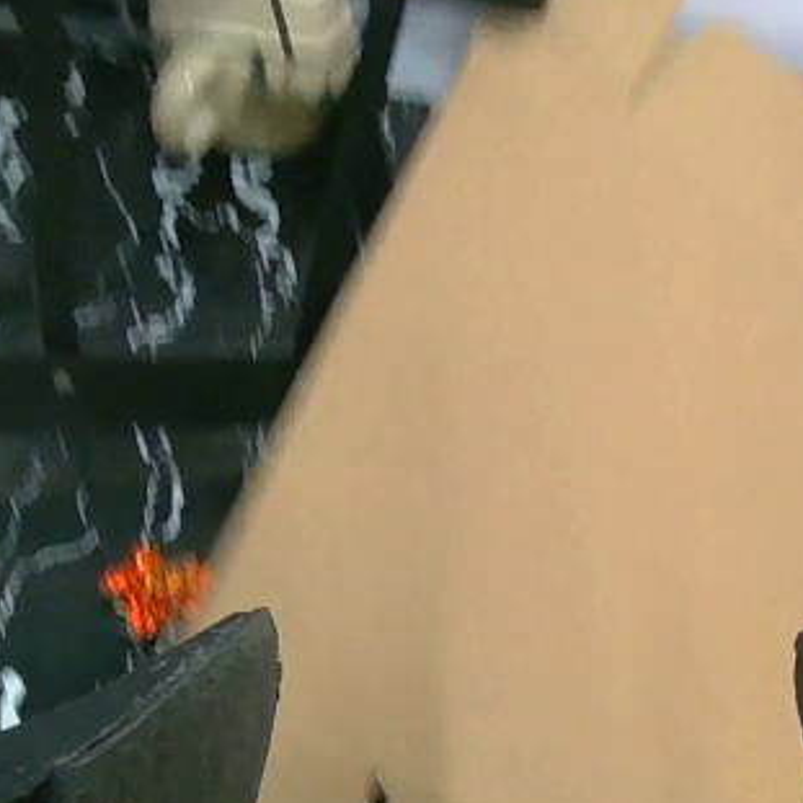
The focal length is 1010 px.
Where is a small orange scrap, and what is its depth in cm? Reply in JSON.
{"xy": [156, 587], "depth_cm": 42.0}
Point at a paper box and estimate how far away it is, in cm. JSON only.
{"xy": [592, 445], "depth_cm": 31.6}
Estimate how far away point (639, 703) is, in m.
0.306
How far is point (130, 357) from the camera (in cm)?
38.9
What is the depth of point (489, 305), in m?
0.303
